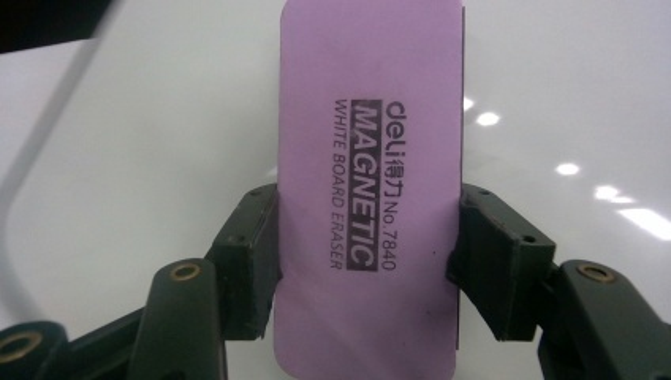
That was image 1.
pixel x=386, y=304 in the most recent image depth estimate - 9.4 cm
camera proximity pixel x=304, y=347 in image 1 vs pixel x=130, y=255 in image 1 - Pixel x=304, y=347 in image 1
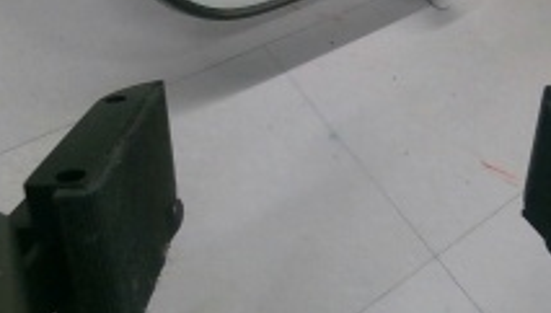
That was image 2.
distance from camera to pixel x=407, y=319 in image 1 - 9.5 cm
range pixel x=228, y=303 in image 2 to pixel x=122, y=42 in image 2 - 9.4 cm
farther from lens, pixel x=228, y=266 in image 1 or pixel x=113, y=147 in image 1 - Pixel x=113, y=147 in image 1
